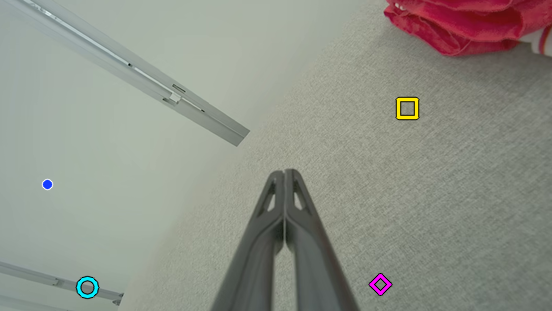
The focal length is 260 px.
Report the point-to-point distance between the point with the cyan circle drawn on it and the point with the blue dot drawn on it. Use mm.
593 millimeters
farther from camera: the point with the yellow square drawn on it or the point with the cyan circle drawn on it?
the point with the cyan circle drawn on it
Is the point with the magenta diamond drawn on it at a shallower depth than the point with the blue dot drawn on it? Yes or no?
yes
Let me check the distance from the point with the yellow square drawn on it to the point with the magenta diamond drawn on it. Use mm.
127 millimeters
